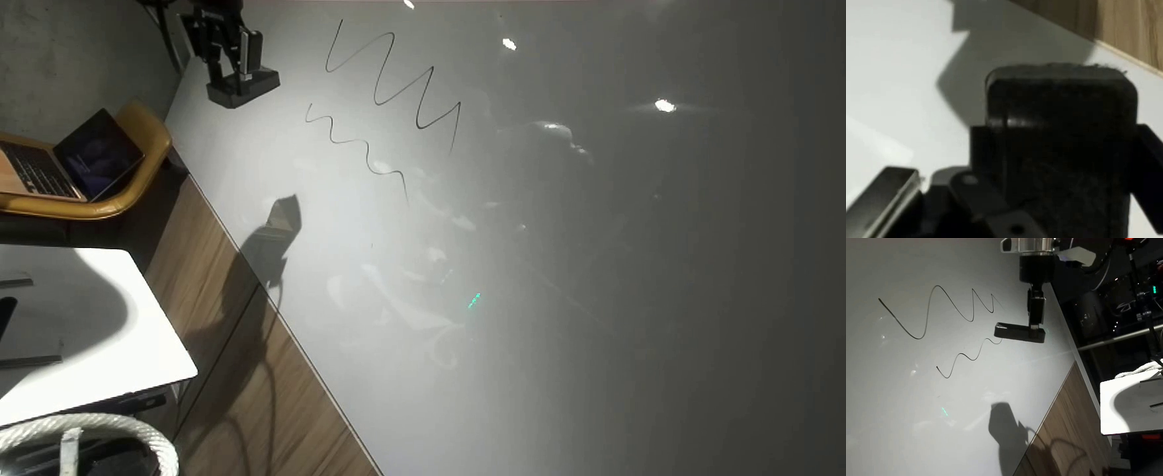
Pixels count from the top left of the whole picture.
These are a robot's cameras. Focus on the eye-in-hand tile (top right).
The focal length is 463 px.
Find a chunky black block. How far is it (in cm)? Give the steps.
Position in the image: (1066, 156)
Edges: (970, 151), (1128, 162)
Apparent size = sqrt((1128 - 970)**2 + (162 - 151)**2) = 158 px
Actual size ~ 5.4 cm
Distance from the camera = focal length * actual size / apparent size = 463 * 5.4 / 158 = 15.8 cm
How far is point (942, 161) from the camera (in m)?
0.448
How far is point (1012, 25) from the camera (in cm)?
60.4
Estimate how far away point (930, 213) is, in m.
0.116
